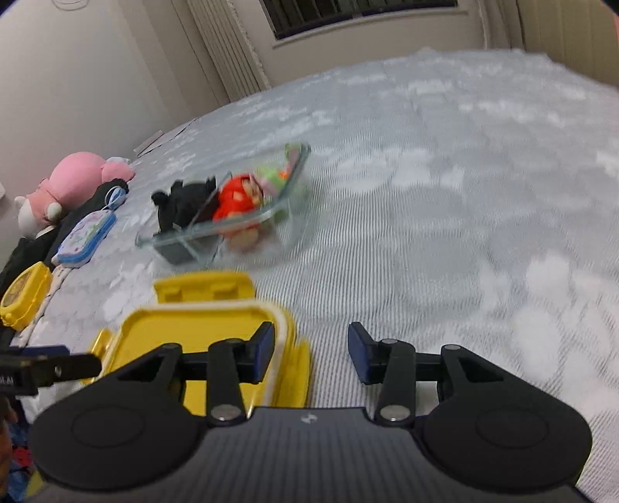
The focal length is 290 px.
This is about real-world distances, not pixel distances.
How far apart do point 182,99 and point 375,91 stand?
60.59 inches

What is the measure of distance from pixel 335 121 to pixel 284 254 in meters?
0.34

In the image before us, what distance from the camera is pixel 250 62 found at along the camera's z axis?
5.654 ft

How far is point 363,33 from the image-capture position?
1.52 meters

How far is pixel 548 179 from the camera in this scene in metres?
0.20

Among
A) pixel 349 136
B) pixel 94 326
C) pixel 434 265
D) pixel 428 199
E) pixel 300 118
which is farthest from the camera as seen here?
pixel 300 118

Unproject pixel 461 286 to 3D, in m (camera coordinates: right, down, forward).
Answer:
(0.099, 0.017, 0.170)

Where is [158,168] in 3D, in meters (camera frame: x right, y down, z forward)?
(-0.454, -0.280, 0.749)

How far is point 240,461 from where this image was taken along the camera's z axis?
43 millimetres

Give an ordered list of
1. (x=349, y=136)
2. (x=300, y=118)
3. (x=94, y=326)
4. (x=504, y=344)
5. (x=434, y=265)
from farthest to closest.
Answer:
(x=300, y=118) > (x=349, y=136) > (x=94, y=326) > (x=434, y=265) > (x=504, y=344)

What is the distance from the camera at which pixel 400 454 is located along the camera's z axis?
4.4cm

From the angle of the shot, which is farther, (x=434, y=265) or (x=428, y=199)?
(x=428, y=199)

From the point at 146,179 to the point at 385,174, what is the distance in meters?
0.69

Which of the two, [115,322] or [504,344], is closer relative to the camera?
[504,344]

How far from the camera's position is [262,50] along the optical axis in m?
1.72

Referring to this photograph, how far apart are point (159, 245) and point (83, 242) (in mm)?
359

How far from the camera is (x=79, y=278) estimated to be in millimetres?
412

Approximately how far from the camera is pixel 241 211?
0.27m

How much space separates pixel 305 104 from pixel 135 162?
0.89 meters

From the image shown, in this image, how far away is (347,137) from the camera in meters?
0.40

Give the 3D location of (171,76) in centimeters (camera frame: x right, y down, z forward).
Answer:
(-89.8, -119.7, 142.6)

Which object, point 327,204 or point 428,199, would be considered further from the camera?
point 327,204

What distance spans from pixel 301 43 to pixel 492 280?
218.3 cm
